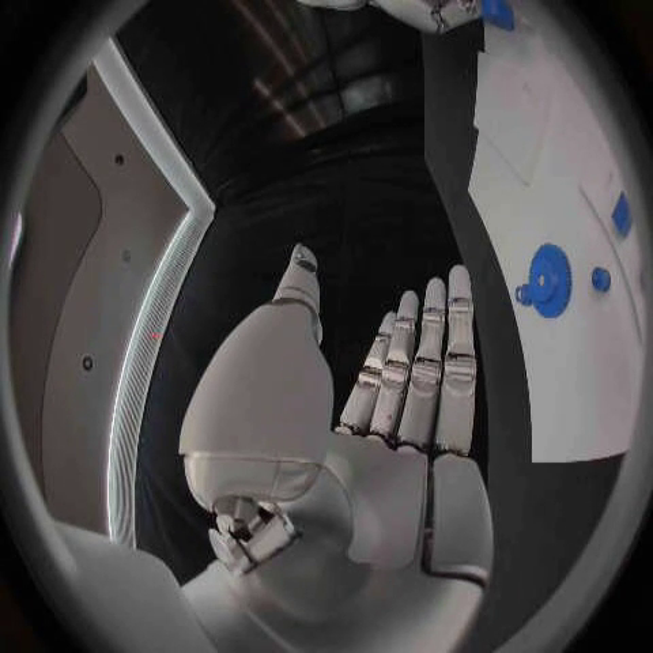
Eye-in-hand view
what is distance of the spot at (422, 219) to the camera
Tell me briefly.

It's about 78 cm away.

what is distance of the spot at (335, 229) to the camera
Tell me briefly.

It's about 93 cm away.

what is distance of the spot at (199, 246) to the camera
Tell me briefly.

It's about 145 cm away.

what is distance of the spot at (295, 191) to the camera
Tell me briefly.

It's about 117 cm away.

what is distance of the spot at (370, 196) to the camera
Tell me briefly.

It's about 93 cm away.

